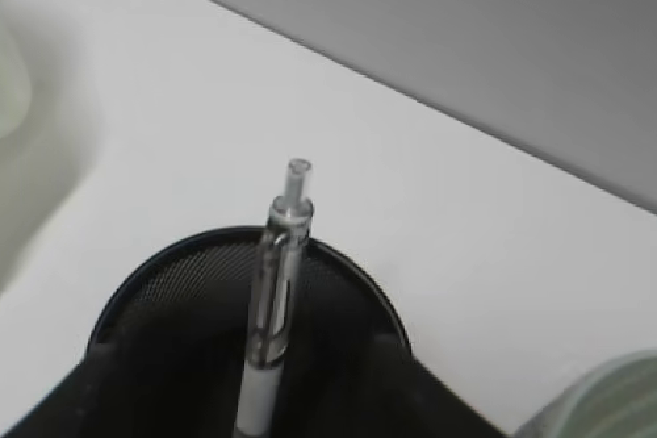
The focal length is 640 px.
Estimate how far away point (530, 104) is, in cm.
27.7
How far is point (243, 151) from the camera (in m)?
0.302
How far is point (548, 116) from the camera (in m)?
0.276
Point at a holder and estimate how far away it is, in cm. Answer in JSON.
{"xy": [124, 318], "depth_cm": 17.7}
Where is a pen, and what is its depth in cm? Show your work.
Pixel: (270, 347)
Endpoints: (247, 331), (288, 339)
Span in the image = √((288 − 247)² + (339 − 331)²) = 42 px
Physical span ≈ 1.0 cm
Depth = focal length × physical span / span in the image = 640 × 1.0 / 42 = 15.2 cm
